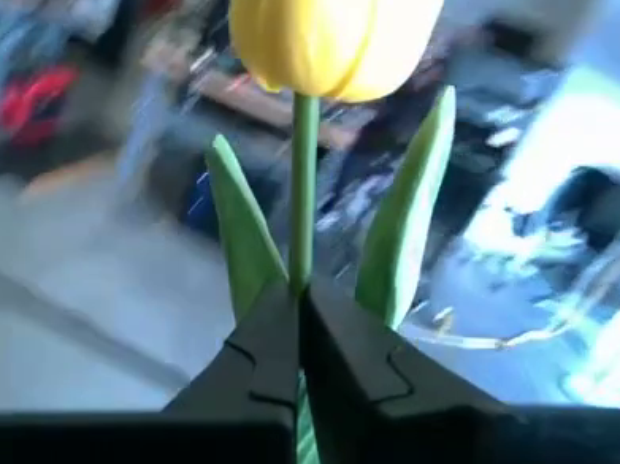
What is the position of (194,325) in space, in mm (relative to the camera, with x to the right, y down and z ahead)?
(-492, 393, 2134)

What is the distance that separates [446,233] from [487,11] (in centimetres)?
174.1

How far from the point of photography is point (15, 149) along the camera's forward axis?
2773 mm

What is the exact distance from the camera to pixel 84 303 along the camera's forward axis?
1.934m

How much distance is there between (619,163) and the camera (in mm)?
4230

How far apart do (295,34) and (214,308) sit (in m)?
2.300

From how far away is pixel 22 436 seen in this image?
32 millimetres

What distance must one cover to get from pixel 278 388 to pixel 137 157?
3.248m

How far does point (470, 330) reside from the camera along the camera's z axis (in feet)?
10.906

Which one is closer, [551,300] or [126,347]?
[126,347]

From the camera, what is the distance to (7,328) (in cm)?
164.1

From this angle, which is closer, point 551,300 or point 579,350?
point 579,350

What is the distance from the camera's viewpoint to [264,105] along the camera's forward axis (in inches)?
110.71

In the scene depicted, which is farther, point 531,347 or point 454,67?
point 531,347

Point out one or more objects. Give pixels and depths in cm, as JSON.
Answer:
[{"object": "yellow tulip", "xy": [340, 3], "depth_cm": 8.9}]

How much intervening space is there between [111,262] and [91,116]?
201.6 cm

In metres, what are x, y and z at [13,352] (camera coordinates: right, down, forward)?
(-0.969, 0.397, 1.574)

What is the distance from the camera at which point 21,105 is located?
291.3cm
